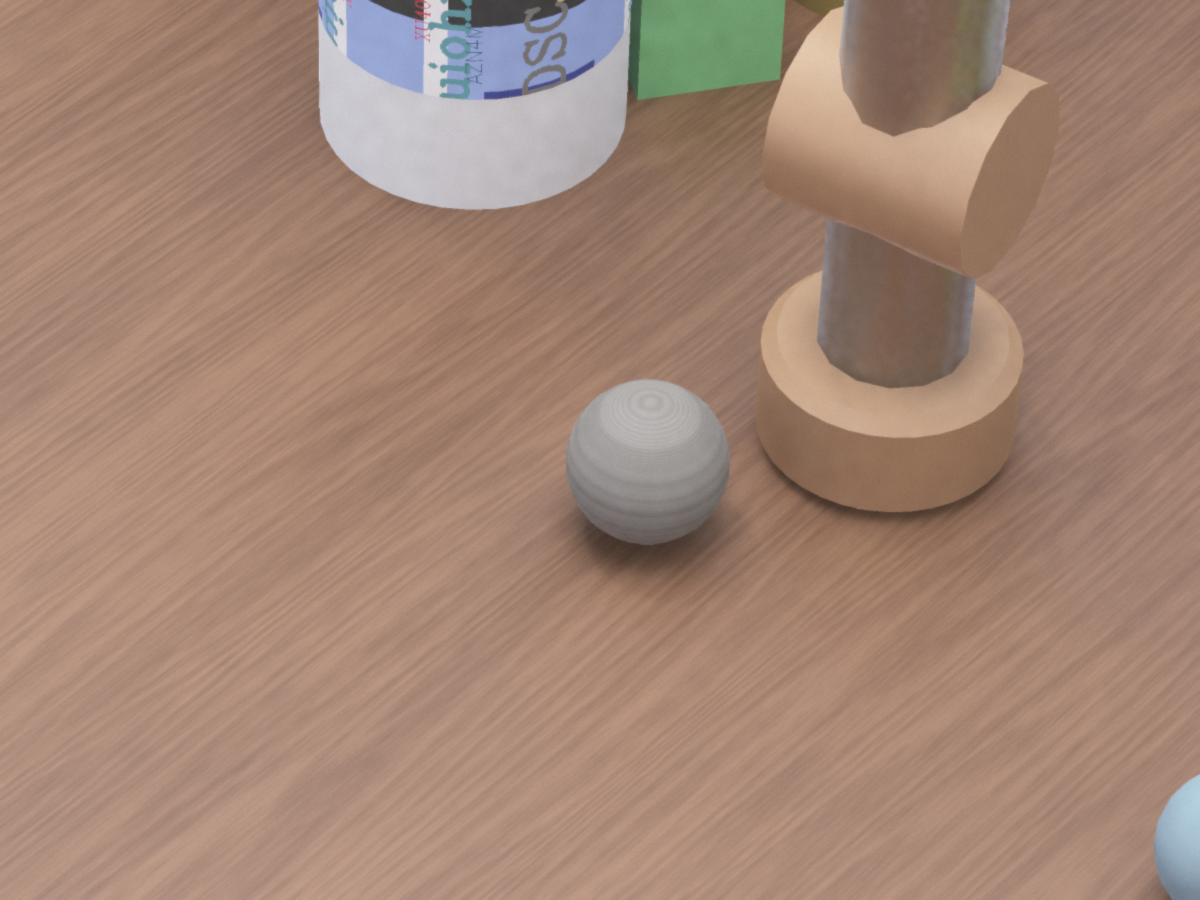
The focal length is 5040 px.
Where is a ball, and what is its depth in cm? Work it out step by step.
Position in the image: (647, 461)
Endpoints: (566, 461), (729, 461)
Span in pixels = 729 - 566 = 163 px
Physical span ≈ 4.2 cm
Distance from the camera = focal length · physical span / span in pixels = 5040 · 4.2 / 163 = 129.9 cm
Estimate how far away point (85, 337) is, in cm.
137.0
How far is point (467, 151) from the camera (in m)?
1.398
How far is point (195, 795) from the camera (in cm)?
125.0
